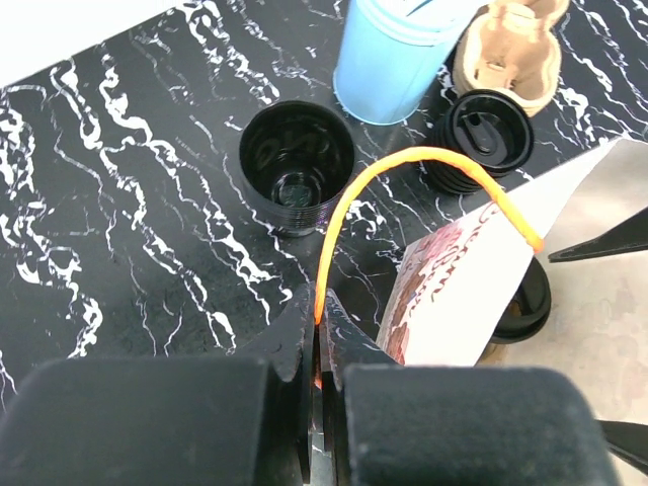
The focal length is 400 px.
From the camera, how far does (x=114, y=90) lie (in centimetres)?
42.8

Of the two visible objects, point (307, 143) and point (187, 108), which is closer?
point (307, 143)

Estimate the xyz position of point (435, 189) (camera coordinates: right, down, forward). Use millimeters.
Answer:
(124, -64, 444)

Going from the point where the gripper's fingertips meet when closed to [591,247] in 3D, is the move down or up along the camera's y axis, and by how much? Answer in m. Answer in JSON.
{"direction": "up", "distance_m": 0.019}

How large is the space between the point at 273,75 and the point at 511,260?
0.378 meters

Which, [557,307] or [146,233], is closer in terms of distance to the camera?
[557,307]

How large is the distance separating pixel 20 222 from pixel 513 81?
1.814 ft

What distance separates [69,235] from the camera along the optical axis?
393mm

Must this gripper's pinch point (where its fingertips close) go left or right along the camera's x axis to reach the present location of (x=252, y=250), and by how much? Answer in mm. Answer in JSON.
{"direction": "left", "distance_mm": 73}

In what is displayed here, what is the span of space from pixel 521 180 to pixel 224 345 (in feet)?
1.243

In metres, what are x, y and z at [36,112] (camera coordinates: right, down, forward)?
(-0.306, -0.142, 0.414)

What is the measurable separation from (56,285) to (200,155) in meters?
0.192

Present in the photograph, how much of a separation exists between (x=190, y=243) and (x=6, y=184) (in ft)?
0.641

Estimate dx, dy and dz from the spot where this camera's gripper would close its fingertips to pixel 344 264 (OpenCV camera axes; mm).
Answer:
(22, 0, 268)

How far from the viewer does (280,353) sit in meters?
0.084

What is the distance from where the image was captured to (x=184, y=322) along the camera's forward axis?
1.275 feet

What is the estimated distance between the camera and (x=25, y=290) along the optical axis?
1.243ft

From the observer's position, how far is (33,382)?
34 mm

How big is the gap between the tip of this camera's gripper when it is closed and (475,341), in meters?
0.062

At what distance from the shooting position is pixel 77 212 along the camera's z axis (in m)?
0.398

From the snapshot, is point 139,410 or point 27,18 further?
point 27,18

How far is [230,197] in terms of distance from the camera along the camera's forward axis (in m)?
0.418

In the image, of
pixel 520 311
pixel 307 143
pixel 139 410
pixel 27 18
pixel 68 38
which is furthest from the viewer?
pixel 68 38

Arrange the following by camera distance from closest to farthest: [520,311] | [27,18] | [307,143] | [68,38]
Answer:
[520,311] < [307,143] < [27,18] < [68,38]

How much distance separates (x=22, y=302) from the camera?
376 millimetres

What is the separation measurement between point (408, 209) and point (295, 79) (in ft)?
0.649

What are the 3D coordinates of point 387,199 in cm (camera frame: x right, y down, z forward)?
(6.8, -5.1, 43.6)
